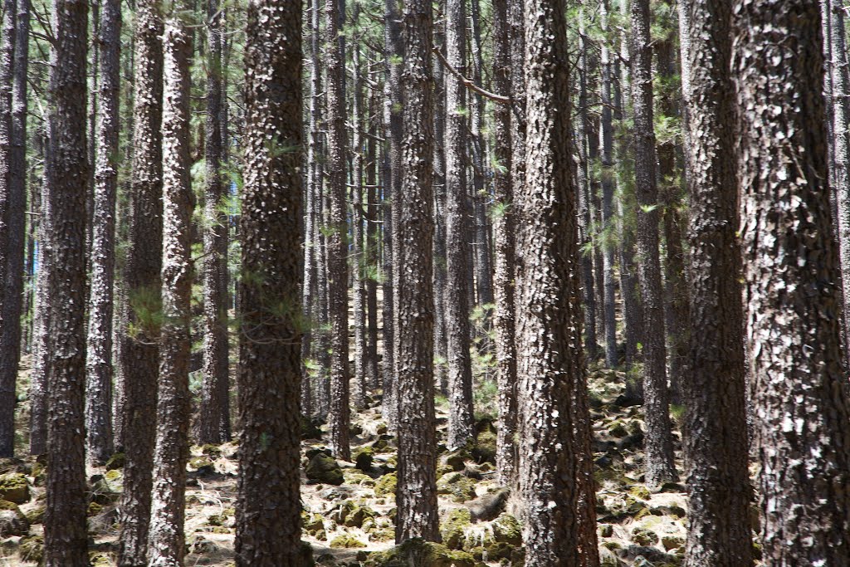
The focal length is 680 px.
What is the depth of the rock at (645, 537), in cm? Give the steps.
Edge pixels: (631, 535), (658, 540)
Physical size: about 34.8 cm
Apparent size = sqrt((658 - 631)^2 + (540 - 535)^2) = 27 px
Distance from the camera = focal length * physical size / apparent size = 680 * 34.8 / 27 = 876.4 cm
